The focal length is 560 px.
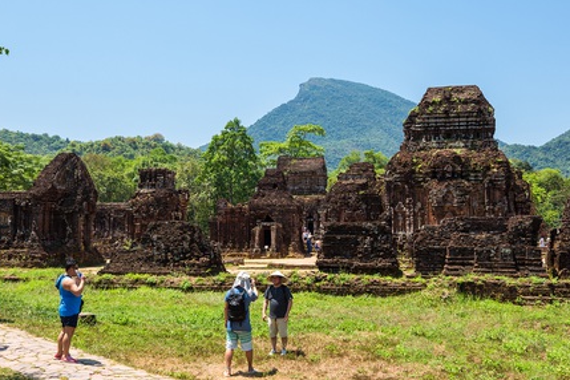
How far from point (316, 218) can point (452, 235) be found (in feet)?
82.2

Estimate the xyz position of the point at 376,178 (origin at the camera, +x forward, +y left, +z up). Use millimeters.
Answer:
(30277, -4926, 610)

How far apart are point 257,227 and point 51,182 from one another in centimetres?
1283

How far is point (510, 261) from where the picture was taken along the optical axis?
645 inches

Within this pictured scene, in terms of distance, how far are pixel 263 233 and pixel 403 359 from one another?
25682 millimetres

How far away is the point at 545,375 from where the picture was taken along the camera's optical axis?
7499 mm

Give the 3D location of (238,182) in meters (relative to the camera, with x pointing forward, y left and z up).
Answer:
(49.64, 4.09, 0.65)

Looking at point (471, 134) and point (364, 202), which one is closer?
point (364, 202)

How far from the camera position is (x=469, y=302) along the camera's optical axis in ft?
45.4

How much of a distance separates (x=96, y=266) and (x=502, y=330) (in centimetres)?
2001

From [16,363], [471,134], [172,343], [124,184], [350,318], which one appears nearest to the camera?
[16,363]

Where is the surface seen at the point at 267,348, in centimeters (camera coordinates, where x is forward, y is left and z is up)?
(931, 28, -260)

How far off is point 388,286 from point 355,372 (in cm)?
783

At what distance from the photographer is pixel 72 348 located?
902 cm

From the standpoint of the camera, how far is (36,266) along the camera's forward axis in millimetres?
23247

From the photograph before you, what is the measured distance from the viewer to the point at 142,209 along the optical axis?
97.9 feet

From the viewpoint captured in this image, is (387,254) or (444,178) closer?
(387,254)

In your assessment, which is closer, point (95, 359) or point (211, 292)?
point (95, 359)

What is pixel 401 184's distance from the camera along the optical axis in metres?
28.2

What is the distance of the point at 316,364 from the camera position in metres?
8.35

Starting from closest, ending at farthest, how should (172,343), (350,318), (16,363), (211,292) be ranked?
(16,363), (172,343), (350,318), (211,292)

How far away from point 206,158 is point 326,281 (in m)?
37.2

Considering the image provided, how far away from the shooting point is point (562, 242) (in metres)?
16.7
